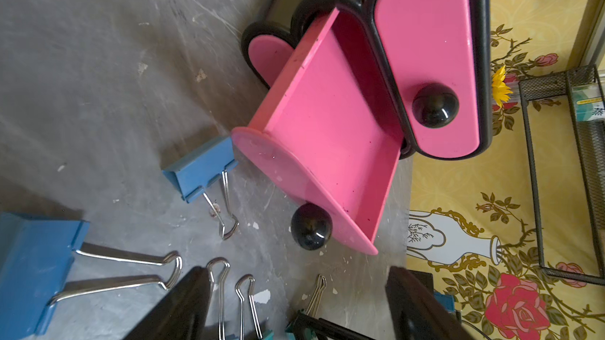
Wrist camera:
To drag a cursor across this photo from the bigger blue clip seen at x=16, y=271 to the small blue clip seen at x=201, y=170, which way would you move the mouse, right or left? Right
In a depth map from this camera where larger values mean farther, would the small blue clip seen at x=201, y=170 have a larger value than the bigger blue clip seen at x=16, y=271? Yes
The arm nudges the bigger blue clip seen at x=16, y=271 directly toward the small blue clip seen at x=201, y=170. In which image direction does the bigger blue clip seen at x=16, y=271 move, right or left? Right
